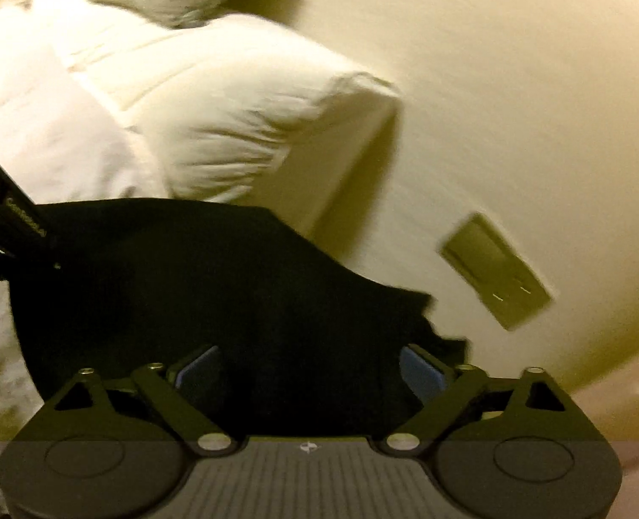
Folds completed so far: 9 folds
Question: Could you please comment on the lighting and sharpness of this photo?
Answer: The light is warm and rather dim, and the image looks somewhat soft and grainy.

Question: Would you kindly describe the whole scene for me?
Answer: A large piece of black fabric lies across the middle of the view, with pale cushioned furniture behind it at the upper left. A plain light-coloured wall with a rectangular plate on it is on the right. Dark gripper parts extend along the bottom edge, and the view is tilted.

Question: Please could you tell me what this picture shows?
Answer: It shows a gripper's view of black fabric in front of pale cushioned furniture and a light-coloured wall with a plate on it.

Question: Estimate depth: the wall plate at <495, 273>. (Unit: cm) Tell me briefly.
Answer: Depth: 37.2 cm.

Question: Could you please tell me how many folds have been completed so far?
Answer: So far, 9 folds have been completed.

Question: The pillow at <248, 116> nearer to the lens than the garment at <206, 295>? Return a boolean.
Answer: false

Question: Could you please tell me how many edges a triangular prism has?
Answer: A triangular prism has nine edges.

